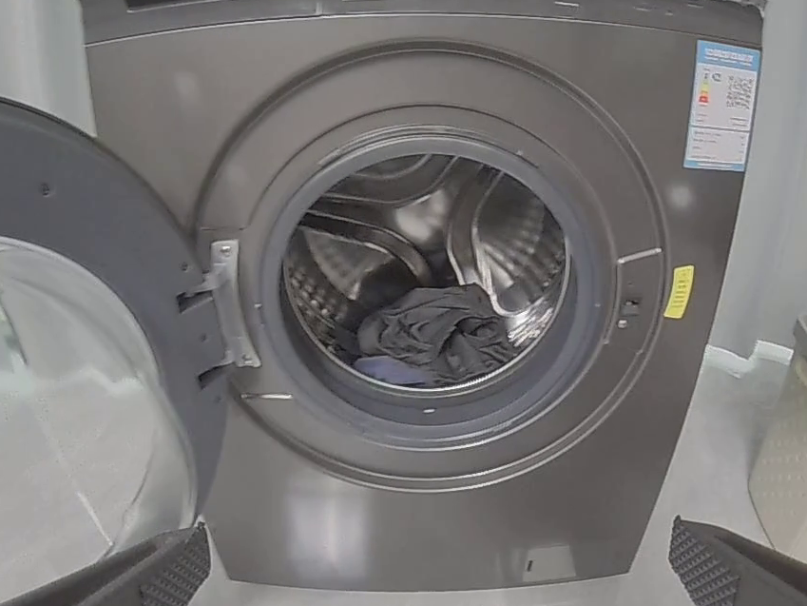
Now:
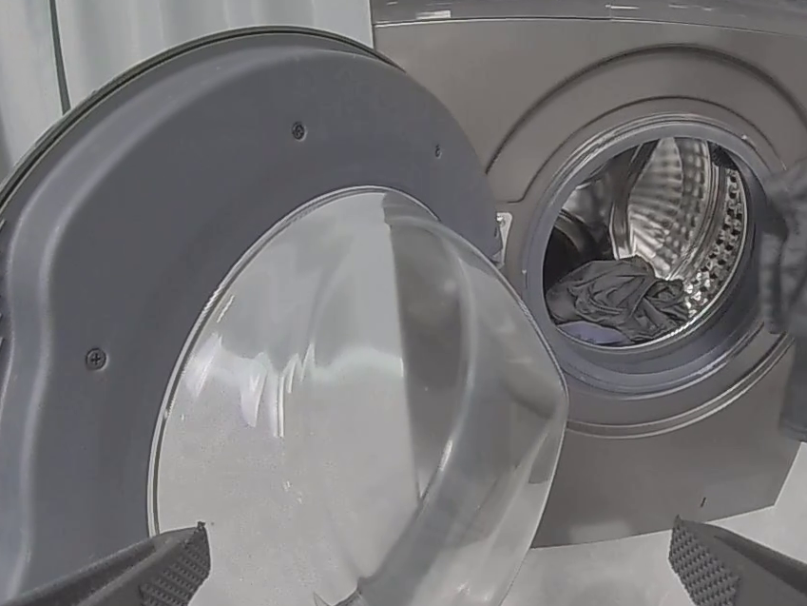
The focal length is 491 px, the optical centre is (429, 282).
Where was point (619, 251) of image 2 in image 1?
[464, 277]
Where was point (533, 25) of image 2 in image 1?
[235, 31]
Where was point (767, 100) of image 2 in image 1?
[555, 104]
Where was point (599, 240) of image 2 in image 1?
[439, 264]
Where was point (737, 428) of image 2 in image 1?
[558, 490]
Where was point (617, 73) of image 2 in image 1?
[343, 79]
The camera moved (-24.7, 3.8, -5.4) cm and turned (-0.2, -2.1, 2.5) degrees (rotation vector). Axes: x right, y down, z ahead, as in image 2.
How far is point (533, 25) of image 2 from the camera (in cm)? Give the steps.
Match in image 1: (235, 31)
Lens distortion: too large to triangulate
Depth ≈ 41.3 cm
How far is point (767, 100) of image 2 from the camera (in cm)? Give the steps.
Match in image 1: (555, 104)
Lens distortion: too large to triangulate
Depth ≈ 44.4 cm
